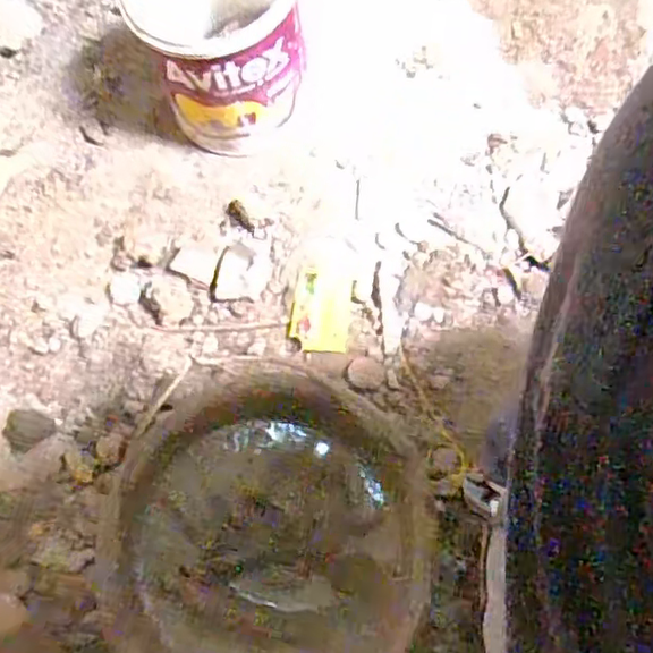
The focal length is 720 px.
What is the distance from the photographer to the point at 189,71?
0.73m

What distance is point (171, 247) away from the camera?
2.724ft

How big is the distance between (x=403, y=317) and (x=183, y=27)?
44.9cm

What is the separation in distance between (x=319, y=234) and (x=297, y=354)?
15.2 centimetres

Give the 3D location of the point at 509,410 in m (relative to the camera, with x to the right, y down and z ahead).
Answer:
(0.185, 0.085, 0.726)

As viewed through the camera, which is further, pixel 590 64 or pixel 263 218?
pixel 590 64

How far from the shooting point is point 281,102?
0.80 m

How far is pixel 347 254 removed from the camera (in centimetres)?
81.1

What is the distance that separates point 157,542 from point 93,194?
47.2 centimetres

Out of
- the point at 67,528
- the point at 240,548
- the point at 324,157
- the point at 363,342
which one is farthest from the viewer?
the point at 324,157

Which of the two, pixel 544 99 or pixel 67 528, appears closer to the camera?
pixel 67 528

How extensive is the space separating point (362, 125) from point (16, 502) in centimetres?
57.1

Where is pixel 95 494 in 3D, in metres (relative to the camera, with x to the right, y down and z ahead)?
(-0.224, 0.163, 0.696)

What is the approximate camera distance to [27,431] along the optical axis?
28.21 inches

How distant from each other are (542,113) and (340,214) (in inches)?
11.60

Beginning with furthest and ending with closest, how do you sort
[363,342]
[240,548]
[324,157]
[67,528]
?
[324,157] > [363,342] > [67,528] > [240,548]

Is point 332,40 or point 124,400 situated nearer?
point 124,400

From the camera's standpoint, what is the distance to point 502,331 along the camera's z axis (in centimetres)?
77.2

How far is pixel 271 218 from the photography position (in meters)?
0.83

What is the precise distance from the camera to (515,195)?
83.6 cm

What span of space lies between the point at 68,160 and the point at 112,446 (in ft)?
1.21

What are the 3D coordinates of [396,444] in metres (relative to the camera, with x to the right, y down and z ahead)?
(0.058, 0.099, 0.600)

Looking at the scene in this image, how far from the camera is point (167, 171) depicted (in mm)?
870
